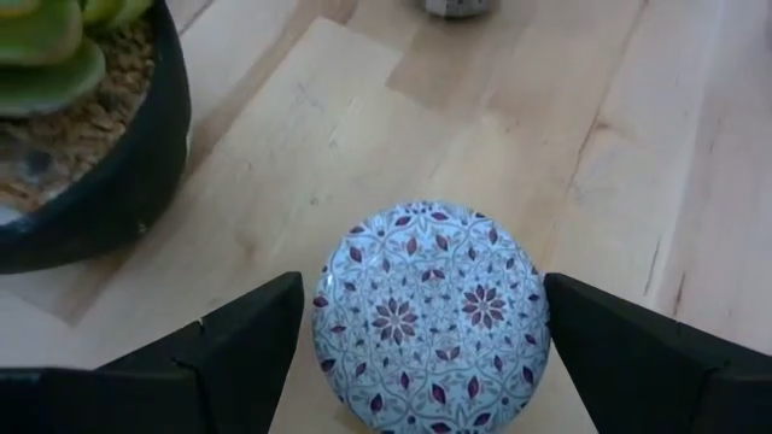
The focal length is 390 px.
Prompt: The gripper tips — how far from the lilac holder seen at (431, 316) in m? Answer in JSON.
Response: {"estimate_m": 0.010}

